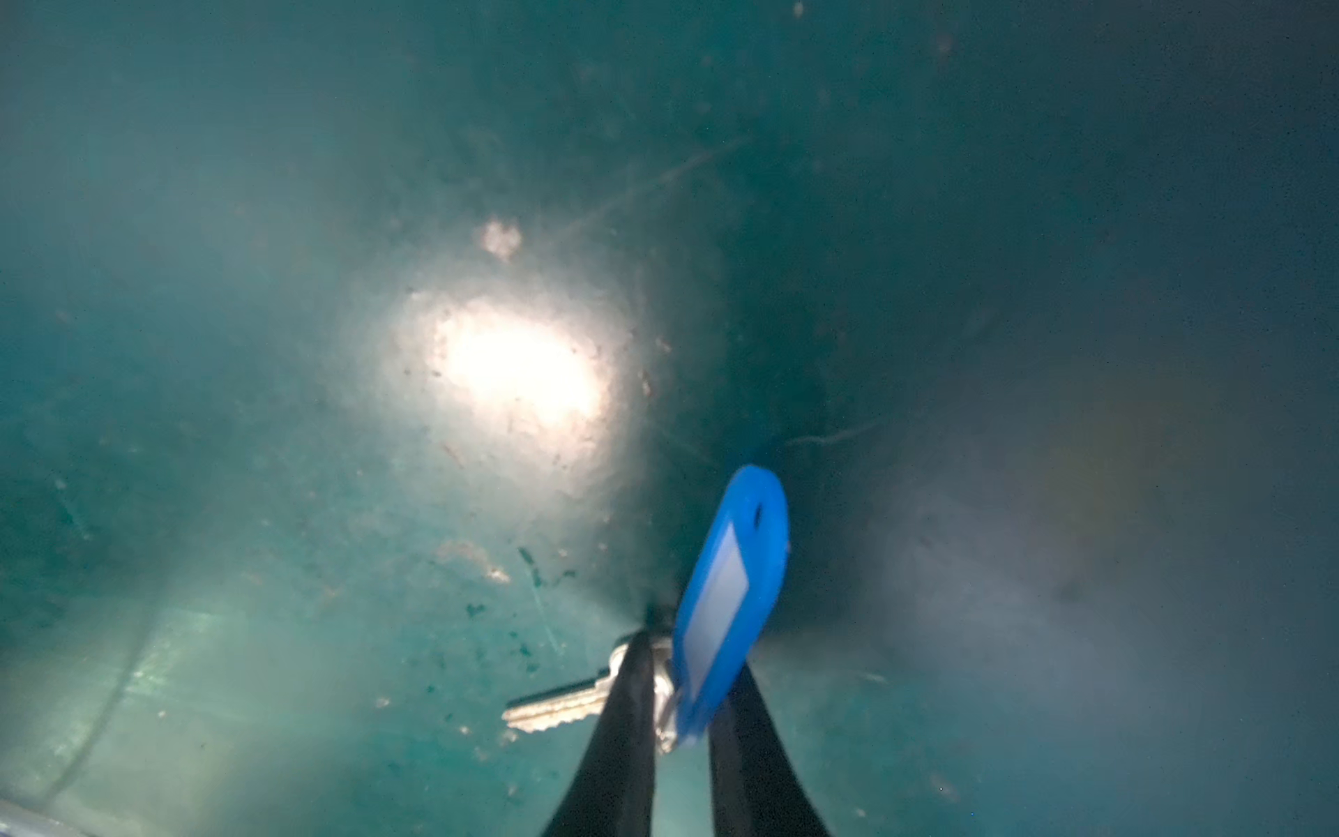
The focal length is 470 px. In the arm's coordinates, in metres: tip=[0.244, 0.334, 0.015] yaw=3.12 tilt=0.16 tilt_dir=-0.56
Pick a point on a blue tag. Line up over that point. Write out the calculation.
Blue tag: at (741, 562)
Spot straight below the gripper: (667, 650)
Error right in the picture ≈ 0.012 m
Error up in the picture ≈ 0.033 m
Picture right, in the arm's axes = (cos(yaw), sin(yaw)) = (cos(3.12), sin(3.12)) = (-1.000, 0.022)
Picture up, in the arm's axes = (-sin(yaw), cos(yaw)) = (-0.022, -1.000)
Move = error right * picture right + error up * picture up = 0.012 * (-1.000, 0.022) + 0.033 * (-0.022, -1.000) = (-0.013, -0.033) m
Goal = tip + move = (0.244, 0.334) + (-0.013, -0.033) = (0.231, 0.301) m
Length of the move = sqrt((-0.013)^2 + (-0.033)^2) = 0.035 m
Already lined up (within 0.02 m)? 0.035 >= 0.02, so no
